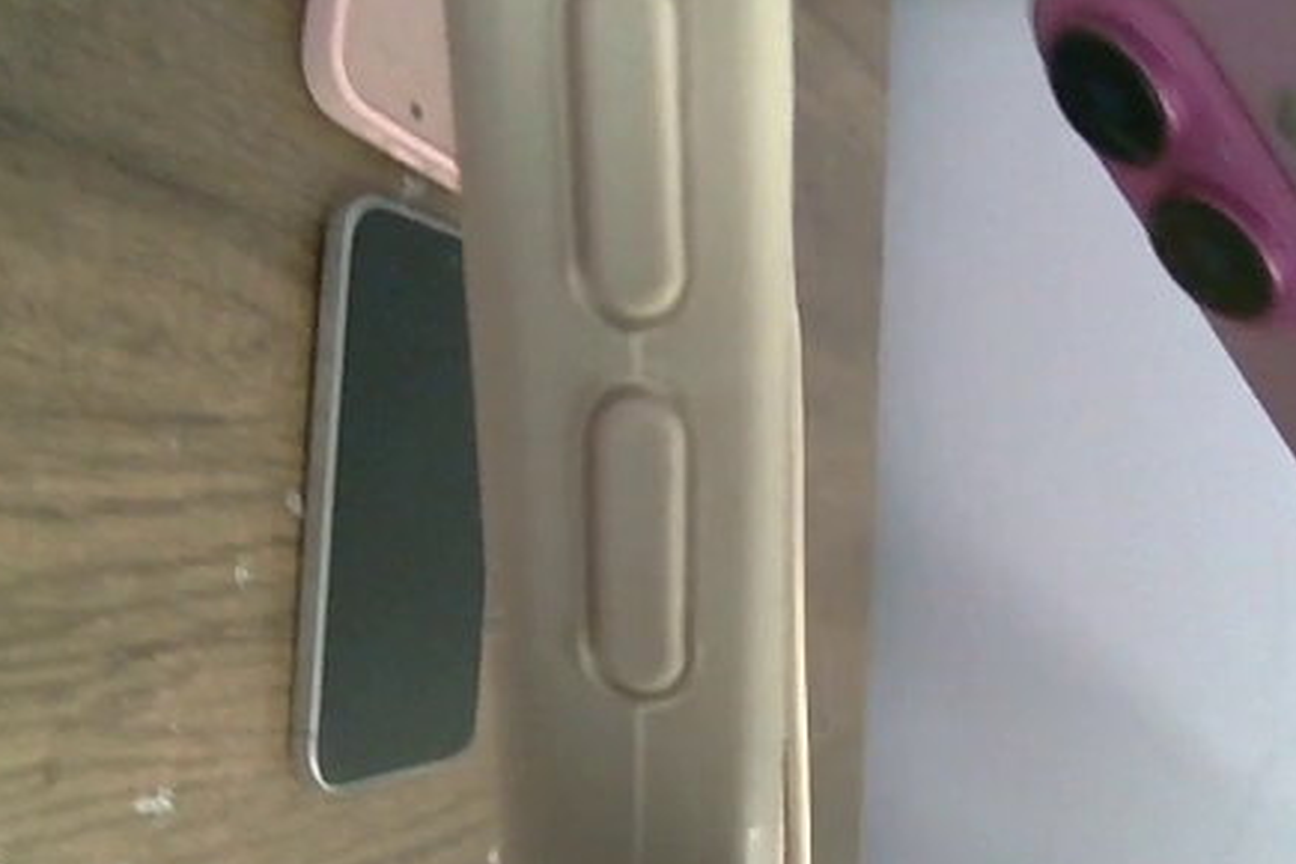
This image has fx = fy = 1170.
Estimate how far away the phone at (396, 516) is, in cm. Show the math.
Physical span ≈ 14.7 cm
Opposite edges: (382, 779), (414, 214)
Span in pixels = √((414 − 382)² + (779 − 214)²) = 566 px
Distance from the camera = focal length × physical span / span in pixels = 1170 × 14.7 / 566 = 30.4 cm
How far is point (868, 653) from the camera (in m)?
0.758
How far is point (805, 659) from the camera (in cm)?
64.0
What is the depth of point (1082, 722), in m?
0.748
